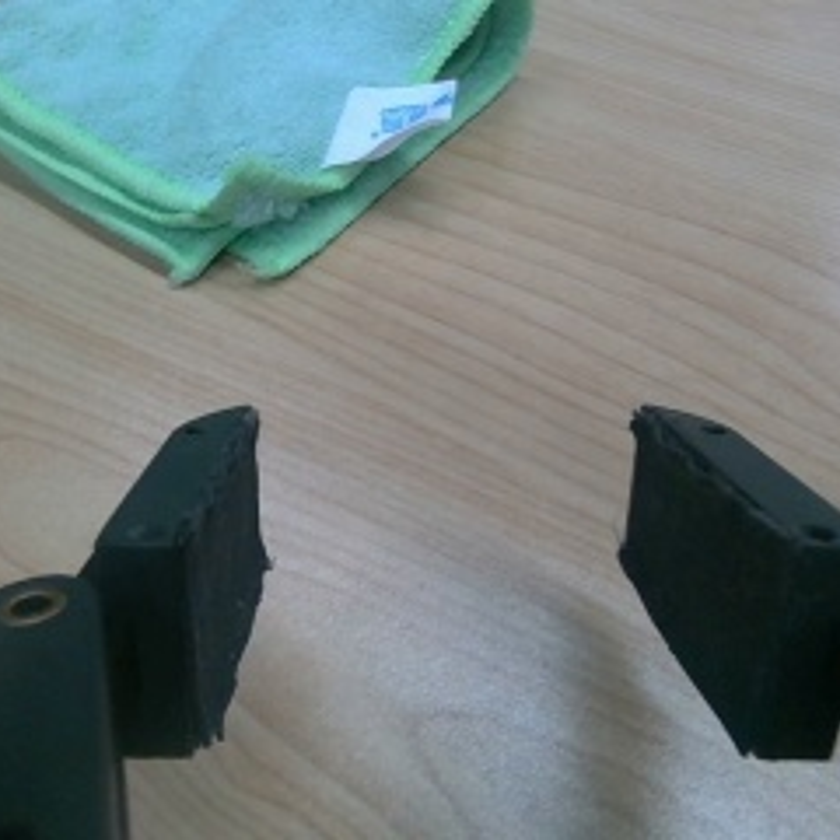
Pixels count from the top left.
Input: Would moving the towel seen at (162, 103) left or right bring it to the horizontal centre of the image?
1) right 2) left
Output: 1) right
Input: Going by the image alone, is the towel seen at (162, 103) on the right or the left of the small white tag?
1) left 2) right
Output: 1) left
